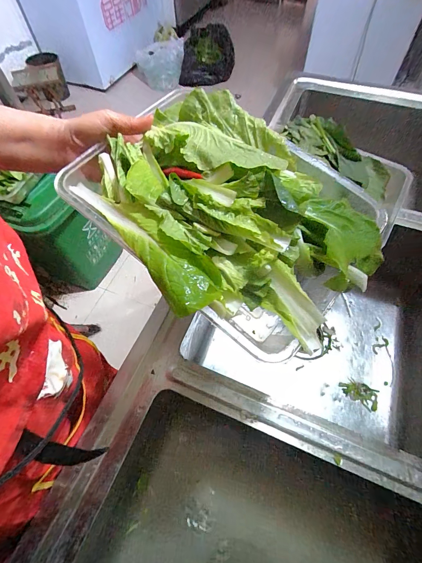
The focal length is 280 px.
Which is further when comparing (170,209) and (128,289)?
(128,289)

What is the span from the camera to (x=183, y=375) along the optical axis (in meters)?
0.425

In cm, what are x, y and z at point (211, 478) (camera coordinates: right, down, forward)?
(0.1, 31.7, 45.9)

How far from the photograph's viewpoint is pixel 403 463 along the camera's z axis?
1.175 feet

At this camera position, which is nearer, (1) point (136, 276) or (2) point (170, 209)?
(2) point (170, 209)

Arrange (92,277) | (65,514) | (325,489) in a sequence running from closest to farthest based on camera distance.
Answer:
(65,514), (325,489), (92,277)

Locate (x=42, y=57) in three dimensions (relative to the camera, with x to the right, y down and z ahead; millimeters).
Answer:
(-1194, -1584, 2018)

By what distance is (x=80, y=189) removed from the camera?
0.324 metres

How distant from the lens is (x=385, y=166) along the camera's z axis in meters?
0.575

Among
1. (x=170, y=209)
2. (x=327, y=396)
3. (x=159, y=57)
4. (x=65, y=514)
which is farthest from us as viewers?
(x=159, y=57)

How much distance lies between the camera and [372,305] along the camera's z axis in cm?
67.8

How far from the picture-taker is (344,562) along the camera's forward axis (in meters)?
0.407

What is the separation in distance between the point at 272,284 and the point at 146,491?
38.9 centimetres

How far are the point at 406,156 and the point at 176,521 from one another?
1.047m

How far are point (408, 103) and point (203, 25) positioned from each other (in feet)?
6.539

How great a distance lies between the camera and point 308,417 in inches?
15.38

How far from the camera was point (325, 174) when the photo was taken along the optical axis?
1.106 ft

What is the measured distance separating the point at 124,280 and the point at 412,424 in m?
1.201

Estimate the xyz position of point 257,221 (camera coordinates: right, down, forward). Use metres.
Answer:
(0.045, -0.059, 0.280)

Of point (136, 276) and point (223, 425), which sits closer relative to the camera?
point (223, 425)

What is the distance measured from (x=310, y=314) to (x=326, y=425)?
21.7 centimetres

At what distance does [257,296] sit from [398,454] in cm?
29.4

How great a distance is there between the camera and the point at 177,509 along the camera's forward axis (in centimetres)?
42.9
